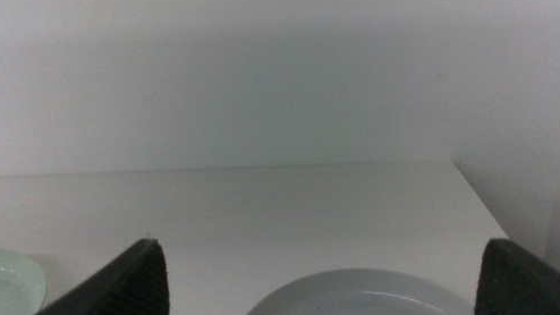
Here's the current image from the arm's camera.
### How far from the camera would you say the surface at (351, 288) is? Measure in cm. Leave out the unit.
41.0

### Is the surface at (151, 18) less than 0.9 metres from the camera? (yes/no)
yes

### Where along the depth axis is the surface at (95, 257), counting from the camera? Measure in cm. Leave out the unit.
48.8

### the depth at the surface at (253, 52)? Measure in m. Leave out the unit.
0.604

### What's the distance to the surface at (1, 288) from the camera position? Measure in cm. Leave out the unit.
44.0

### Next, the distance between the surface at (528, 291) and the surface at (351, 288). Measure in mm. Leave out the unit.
325

